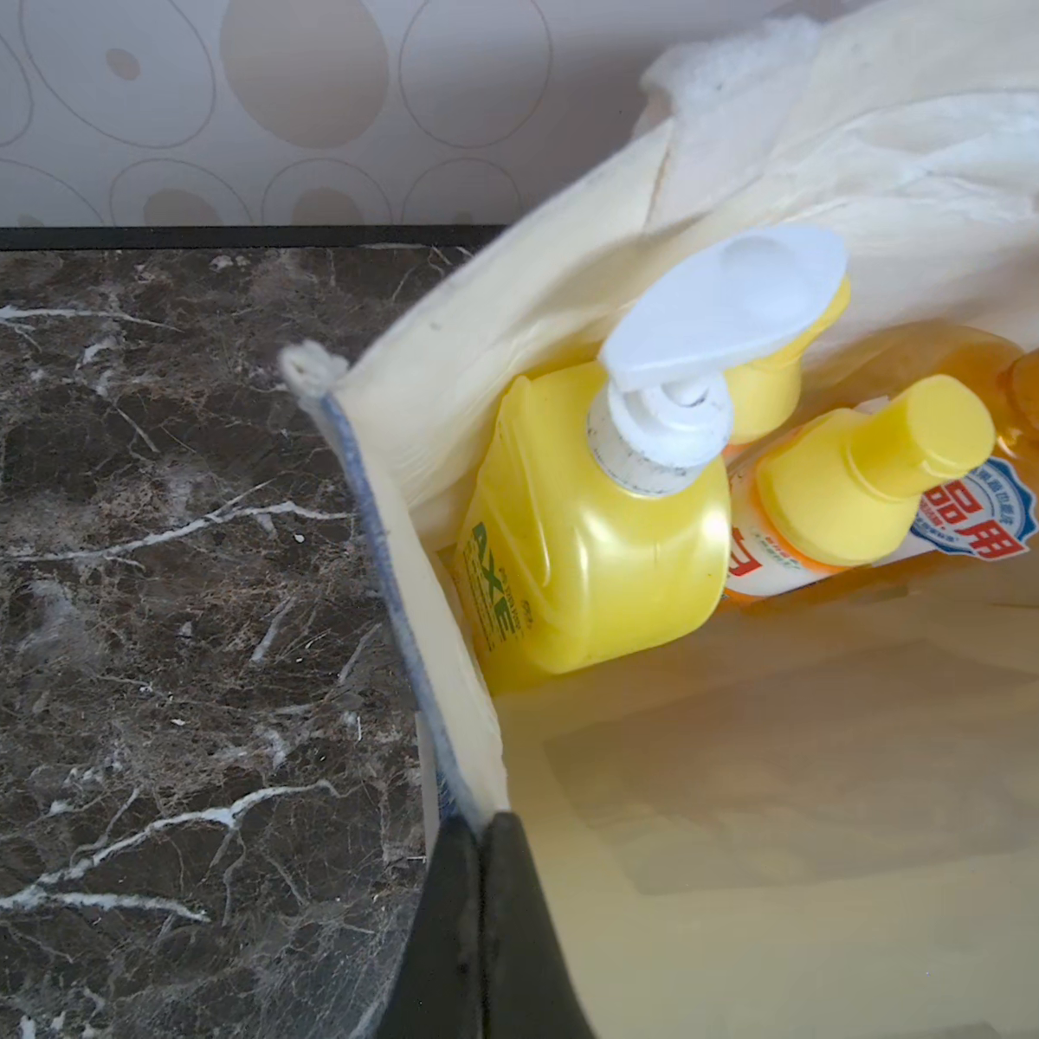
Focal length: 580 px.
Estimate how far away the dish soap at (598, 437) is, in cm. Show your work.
Physical size ≈ 6.9 cm
Opposite edges: (503, 400), (727, 487)
Size in the image = √((727 − 503)² + (487 − 400)²) = 240 px
Distance = focal length × physical size ÷ size in the image = 580 × 6.9 ÷ 240 = 16.7 cm
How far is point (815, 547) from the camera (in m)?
0.197
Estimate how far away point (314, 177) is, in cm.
44.5
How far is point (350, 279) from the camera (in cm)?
44.3
